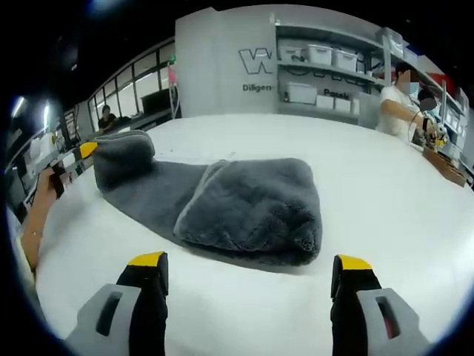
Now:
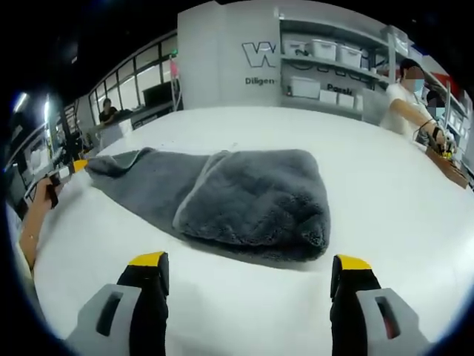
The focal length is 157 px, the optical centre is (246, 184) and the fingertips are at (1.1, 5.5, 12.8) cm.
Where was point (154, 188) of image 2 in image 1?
[155, 197]
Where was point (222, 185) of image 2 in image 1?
[220, 195]
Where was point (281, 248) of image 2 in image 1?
[275, 253]
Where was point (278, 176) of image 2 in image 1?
[273, 186]
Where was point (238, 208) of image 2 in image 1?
[235, 216]
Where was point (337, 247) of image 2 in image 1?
[330, 251]
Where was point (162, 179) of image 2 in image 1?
[162, 188]
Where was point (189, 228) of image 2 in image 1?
[190, 235]
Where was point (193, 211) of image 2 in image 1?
[192, 219]
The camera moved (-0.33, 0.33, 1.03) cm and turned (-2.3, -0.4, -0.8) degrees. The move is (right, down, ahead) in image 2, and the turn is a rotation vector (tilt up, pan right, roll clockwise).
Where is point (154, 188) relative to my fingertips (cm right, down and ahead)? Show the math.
Match in image 1: (155, 197)
Lens distortion: too large to triangulate
Estimated depth ≈ 23.7 cm
Right of the camera ≈ -15.7 cm
Down from the camera ≈ 0.7 cm
From the fingertips = (right, down, depth) - fingertips = (-15.7, 0.7, 23.7) - (1.1, 5.5, 12.8) = (-16.8, -4.8, 10.9) cm
Would closing now pinch that exact spot? no
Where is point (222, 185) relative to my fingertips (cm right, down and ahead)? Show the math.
Match in image 1: (220, 195)
Lens distortion: small
Corrected for the turn = (220, 195) rotated by (2.3, 0.4, 0.8) degrees = (221, 188)
Disparity in y = 188 - 185 = 3 px, too small to triangulate
Estimated depth ≈ 19.8 cm
Right of the camera = (x - centre x) * depth / focal length = (222 - 246) * 19.8 / 157 = -3.0 cm
Down from the camera = (y - centre y) * depth / focal length = (185 - 184) * 19.8 / 157 = 0.1 cm
From the fingertips = (right, down, depth) - fingertips = (-3.0, 0.1, 19.8) - (1.1, 5.5, 12.8) = (-4.1, -5.4, 7.0) cm
Would closing now pinch that exact spot? no
